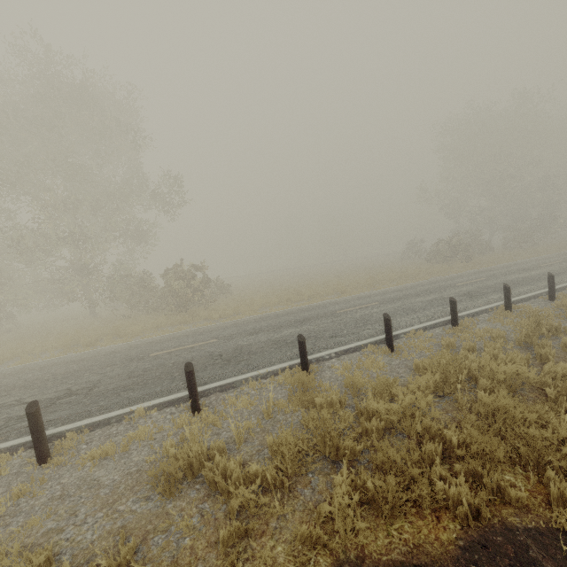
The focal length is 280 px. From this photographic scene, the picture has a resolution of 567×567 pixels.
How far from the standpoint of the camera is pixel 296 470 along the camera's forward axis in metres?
3.85

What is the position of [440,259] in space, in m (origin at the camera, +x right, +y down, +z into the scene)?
(14.92, -2.31, 26.89)

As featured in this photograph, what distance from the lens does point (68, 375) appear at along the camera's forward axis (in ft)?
28.2

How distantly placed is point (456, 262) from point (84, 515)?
29277mm

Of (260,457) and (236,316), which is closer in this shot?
(260,457)

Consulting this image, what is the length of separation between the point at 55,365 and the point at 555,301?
1748cm

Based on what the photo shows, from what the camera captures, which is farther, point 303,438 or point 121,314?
point 121,314

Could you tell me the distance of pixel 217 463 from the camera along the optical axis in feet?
12.9

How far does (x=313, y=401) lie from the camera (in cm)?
544

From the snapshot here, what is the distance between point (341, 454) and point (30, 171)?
72.3 ft

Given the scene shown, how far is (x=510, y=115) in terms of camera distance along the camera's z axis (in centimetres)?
3139

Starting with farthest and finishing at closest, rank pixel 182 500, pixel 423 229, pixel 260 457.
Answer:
1. pixel 423 229
2. pixel 260 457
3. pixel 182 500

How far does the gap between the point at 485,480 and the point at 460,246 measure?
27772 millimetres

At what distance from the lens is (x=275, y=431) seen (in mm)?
4898

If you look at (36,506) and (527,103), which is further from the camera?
(527,103)

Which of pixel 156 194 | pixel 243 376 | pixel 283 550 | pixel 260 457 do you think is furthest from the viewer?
pixel 156 194

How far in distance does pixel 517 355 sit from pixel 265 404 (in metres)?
5.38

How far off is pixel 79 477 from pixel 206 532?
2565mm

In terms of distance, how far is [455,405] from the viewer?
196 inches

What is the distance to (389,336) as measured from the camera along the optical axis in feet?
24.9

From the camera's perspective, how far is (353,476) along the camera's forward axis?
349 cm

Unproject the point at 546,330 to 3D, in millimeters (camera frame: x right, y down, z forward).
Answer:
(6804, 1205, 7344)
